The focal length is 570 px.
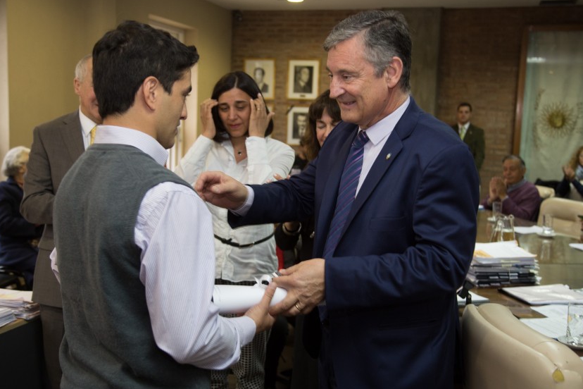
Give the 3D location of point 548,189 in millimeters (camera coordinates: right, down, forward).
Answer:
(3074, -63, 6941)

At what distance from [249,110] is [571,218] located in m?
3.64

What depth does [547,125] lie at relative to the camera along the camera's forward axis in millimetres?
9252

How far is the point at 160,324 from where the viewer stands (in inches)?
45.6

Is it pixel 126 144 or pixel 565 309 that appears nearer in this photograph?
pixel 126 144

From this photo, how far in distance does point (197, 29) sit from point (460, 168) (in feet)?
26.8

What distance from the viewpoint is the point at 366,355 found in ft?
5.11

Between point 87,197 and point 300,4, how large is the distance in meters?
8.97

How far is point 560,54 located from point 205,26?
223 inches

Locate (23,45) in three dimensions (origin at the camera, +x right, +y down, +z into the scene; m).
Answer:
(-2.56, -1.42, 5.45)

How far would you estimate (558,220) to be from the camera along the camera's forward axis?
5.19 meters

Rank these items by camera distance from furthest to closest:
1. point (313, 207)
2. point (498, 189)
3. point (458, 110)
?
point (458, 110)
point (498, 189)
point (313, 207)

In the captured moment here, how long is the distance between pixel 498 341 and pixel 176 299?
0.85m

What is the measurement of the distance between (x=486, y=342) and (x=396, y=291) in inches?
12.3

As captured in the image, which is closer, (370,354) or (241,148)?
(370,354)

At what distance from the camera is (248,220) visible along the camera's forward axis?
1.87m

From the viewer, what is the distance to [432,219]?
1.46 m

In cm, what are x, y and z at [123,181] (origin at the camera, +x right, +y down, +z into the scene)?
(-34, -3, 115)

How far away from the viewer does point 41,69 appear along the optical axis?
18.8 feet

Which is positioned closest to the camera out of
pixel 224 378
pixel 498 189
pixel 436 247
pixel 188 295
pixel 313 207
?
pixel 188 295

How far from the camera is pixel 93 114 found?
2354 millimetres

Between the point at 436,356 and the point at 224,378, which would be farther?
the point at 224,378

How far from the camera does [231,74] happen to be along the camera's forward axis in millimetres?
2929
